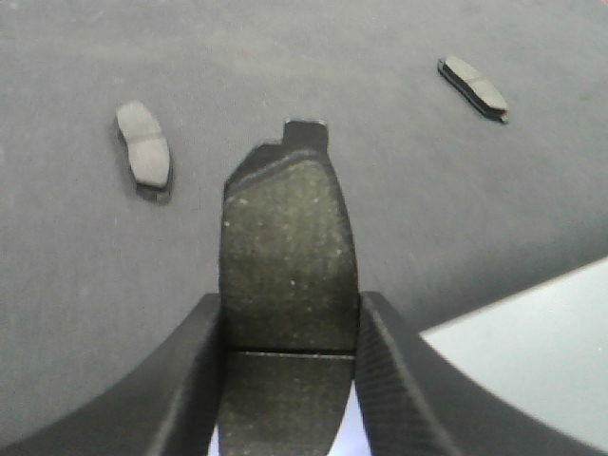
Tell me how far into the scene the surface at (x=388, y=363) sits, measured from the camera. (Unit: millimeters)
88 mm.
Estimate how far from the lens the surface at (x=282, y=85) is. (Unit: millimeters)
498 mm.
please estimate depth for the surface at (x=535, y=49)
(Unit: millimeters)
647 mm.
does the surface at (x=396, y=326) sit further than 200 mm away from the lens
No.
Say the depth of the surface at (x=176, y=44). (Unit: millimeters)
513 mm.
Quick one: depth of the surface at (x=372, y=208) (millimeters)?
413 mm.
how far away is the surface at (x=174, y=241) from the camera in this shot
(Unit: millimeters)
358 mm.
